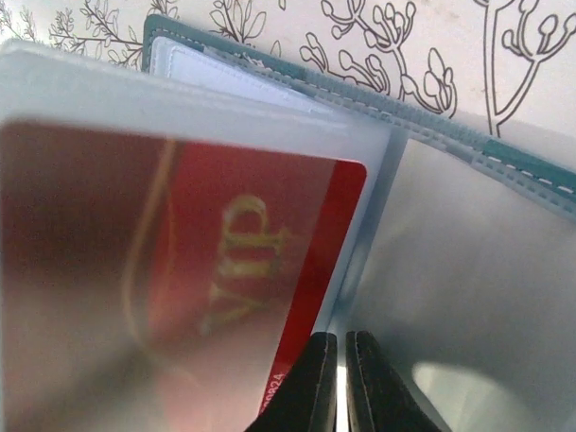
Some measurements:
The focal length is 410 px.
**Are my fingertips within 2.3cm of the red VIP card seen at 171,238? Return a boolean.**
False

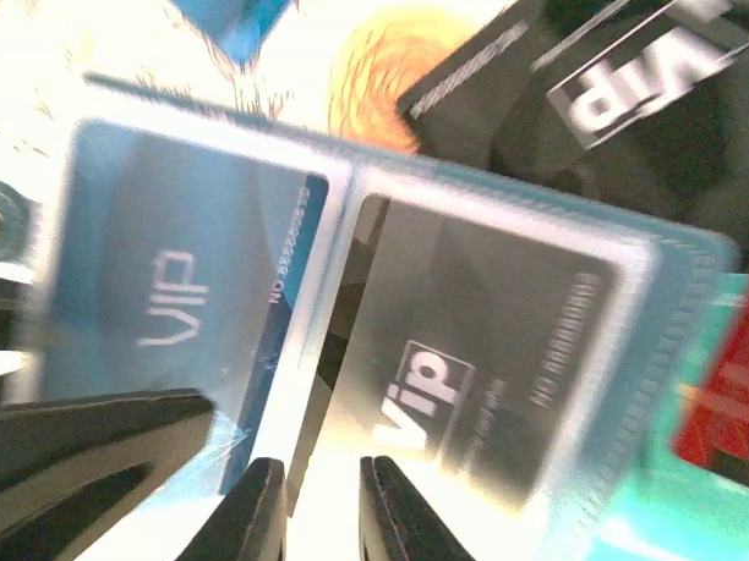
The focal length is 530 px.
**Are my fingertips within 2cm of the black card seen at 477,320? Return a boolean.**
False

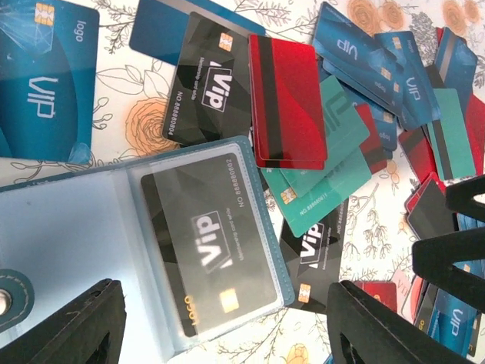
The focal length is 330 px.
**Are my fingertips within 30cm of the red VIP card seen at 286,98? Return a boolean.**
True

